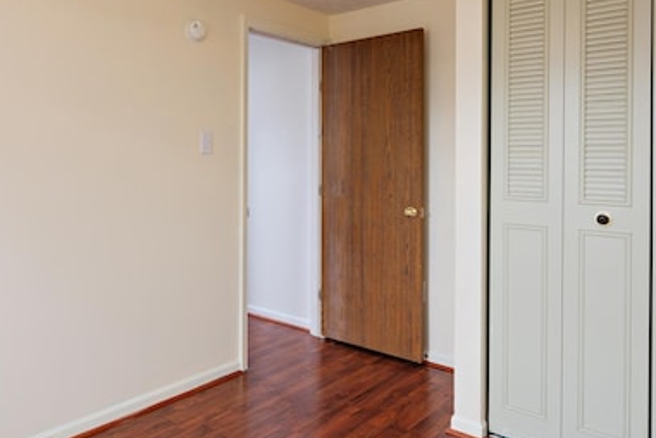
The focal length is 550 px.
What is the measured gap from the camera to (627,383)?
7.57 ft

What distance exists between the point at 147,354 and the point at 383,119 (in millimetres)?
2008

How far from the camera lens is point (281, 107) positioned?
4.19m

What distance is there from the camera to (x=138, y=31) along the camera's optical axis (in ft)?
8.51

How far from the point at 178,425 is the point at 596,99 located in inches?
92.3

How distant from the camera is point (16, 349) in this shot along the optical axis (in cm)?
220

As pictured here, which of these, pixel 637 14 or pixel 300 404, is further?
pixel 300 404

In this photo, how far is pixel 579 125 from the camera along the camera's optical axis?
235 centimetres

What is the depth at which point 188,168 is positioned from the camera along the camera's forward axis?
289cm

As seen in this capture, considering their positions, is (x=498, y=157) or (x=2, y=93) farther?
(x=498, y=157)

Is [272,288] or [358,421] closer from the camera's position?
[358,421]

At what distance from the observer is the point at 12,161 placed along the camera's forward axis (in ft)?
7.02

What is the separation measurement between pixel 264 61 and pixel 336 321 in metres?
2.07

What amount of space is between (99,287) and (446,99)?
7.51 feet

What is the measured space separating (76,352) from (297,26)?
94.0 inches

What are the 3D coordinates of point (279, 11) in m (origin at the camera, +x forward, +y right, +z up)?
(3.42, -0.31, 1.31)

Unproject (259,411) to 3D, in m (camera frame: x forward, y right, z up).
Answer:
(2.81, -0.36, -0.98)

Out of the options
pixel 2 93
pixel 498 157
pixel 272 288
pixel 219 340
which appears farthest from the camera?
pixel 272 288

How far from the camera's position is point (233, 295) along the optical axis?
323cm

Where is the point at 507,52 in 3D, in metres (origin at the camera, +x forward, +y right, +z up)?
(2.50, 0.78, 0.73)

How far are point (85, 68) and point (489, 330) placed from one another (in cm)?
220

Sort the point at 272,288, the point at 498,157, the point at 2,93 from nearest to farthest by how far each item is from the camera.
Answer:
the point at 2,93, the point at 498,157, the point at 272,288

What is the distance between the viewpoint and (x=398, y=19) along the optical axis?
358 cm
